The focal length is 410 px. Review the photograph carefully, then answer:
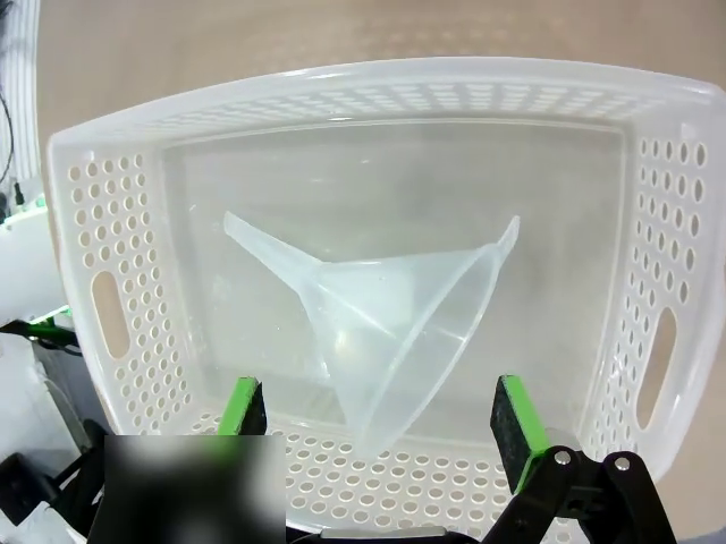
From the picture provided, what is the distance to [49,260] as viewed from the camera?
411 millimetres

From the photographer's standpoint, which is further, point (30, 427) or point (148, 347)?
point (30, 427)

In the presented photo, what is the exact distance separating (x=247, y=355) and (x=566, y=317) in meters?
0.198

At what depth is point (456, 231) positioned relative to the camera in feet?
0.651

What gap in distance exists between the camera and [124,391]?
0.710 feet

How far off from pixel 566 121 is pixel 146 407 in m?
0.293

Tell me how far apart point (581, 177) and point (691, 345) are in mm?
94

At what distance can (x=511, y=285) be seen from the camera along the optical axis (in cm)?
20.0

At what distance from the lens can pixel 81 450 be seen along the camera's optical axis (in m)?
2.107

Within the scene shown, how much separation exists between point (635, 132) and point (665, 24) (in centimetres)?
6.3

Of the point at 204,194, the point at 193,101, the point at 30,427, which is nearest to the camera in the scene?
the point at 193,101

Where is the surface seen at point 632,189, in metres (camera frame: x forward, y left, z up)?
(0.164, -0.127, 0.043)

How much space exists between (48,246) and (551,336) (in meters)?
0.558

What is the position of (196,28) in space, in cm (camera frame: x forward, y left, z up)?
(19.6, 10.1, 14.8)

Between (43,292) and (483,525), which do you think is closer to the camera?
(483,525)

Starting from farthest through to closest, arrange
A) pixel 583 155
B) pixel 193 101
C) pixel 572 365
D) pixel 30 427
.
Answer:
pixel 30 427 → pixel 572 365 → pixel 583 155 → pixel 193 101

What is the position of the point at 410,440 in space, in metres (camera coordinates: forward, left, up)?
(0.247, -0.027, -0.103)

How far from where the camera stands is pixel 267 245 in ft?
0.755

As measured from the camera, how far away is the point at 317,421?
267mm

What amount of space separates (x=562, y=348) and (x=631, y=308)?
0.159 ft

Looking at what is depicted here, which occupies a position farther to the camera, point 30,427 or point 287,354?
point 30,427

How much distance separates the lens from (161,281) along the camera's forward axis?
24.8cm

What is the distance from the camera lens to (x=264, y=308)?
24.6 cm
